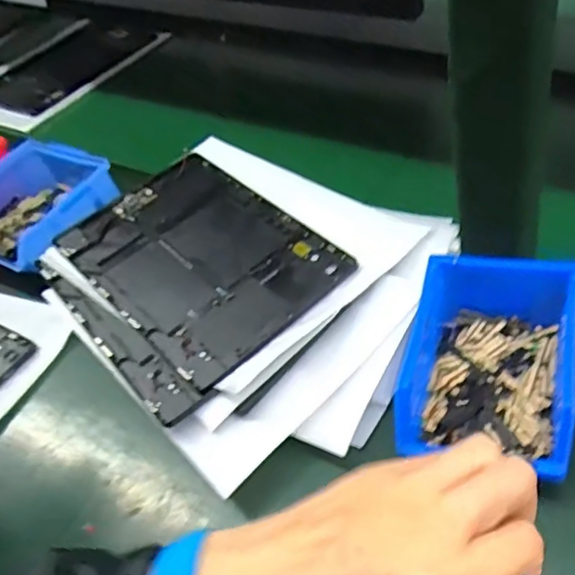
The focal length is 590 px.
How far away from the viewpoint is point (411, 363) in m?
0.364

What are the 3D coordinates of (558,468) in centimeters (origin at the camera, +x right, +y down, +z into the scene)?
(15.9, 10.7, 31.6)

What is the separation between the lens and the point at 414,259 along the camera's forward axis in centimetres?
45.6

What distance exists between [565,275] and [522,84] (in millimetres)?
132

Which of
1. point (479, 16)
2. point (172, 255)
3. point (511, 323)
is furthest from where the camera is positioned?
point (172, 255)

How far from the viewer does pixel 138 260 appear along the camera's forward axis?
53.5cm

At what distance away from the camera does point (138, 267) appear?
0.531 metres

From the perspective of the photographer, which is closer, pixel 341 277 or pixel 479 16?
pixel 479 16

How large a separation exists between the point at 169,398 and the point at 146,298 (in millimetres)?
101

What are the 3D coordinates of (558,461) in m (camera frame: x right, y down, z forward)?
(0.159, 0.102, 0.316)

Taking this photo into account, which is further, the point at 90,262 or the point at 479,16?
the point at 90,262

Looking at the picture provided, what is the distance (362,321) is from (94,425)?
0.223 metres

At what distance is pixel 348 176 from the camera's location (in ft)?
4.276

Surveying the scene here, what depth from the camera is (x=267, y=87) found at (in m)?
1.134

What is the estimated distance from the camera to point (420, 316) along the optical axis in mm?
385

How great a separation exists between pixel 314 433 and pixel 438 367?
0.096 metres

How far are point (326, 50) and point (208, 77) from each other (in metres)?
0.244

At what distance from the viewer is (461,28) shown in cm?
31.1

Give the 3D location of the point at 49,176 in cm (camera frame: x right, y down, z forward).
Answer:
(-24.4, -11.3, 70.5)

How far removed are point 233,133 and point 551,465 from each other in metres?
0.919

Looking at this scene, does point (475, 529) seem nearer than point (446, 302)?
Yes

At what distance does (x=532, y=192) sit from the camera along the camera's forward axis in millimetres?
378

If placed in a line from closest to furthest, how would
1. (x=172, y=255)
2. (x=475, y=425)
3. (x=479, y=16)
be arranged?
(x=479, y=16), (x=475, y=425), (x=172, y=255)
